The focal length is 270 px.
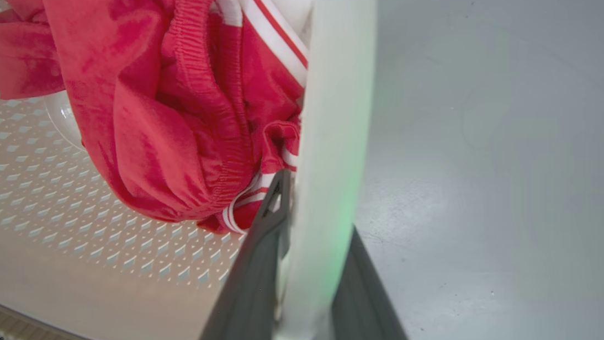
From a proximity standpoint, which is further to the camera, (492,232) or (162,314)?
(492,232)

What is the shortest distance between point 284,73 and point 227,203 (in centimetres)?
9.3

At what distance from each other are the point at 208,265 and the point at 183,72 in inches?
5.02

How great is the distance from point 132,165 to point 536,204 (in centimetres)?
30.3

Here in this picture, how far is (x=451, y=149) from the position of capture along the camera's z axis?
219 mm

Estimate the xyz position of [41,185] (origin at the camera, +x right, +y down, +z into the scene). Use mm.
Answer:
(-206, 13, 206)

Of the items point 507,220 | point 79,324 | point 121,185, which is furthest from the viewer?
point 507,220

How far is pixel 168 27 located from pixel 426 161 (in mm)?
210

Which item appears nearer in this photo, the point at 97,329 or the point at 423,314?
the point at 97,329

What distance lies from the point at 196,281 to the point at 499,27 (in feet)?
0.87

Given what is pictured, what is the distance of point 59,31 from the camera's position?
164 mm

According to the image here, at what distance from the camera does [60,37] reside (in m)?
0.17

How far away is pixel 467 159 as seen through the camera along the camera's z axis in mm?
220

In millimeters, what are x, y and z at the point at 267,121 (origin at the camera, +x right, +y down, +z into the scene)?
(-24, -34, 185)

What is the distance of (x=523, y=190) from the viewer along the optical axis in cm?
22.2

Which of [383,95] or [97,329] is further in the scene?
[383,95]

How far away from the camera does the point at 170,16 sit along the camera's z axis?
16.2 centimetres

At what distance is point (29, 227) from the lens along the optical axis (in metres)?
0.18

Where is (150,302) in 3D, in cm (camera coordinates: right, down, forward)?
(-8.9, 7.8, 15.9)

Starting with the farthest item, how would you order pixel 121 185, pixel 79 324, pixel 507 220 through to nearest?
pixel 507 220, pixel 121 185, pixel 79 324

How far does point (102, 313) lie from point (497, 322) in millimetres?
337

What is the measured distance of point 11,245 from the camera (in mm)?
167

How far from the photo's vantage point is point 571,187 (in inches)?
8.43
